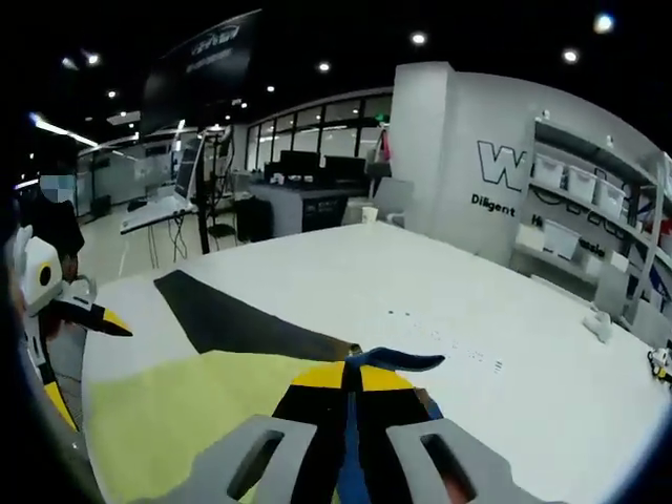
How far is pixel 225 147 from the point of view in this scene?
2.376m

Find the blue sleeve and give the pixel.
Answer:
(394, 360)

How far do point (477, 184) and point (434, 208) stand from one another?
1.952 feet

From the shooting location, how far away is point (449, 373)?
28.1 centimetres

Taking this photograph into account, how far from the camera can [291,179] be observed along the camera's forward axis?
8.793ft

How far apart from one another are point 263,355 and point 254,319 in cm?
8.6

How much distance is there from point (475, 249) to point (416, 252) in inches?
76.12

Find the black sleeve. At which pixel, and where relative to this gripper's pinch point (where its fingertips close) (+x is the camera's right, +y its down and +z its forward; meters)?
[242, 326], offset (-0.187, 0.049, 0.201)

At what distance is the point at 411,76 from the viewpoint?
1909mm

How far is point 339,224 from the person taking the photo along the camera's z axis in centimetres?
257.6

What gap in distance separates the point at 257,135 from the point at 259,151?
514 mm

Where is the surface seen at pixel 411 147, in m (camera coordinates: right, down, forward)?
(0.722, -1.327, 2.241)

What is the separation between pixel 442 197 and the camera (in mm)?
2381

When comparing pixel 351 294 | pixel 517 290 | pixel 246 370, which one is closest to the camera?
pixel 246 370

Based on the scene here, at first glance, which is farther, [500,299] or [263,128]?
[263,128]

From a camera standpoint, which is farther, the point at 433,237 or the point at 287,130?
the point at 287,130

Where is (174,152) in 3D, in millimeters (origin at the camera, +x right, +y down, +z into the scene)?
(-4716, -3003, 4106)

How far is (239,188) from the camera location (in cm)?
489.5

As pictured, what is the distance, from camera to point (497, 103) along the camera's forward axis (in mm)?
1578
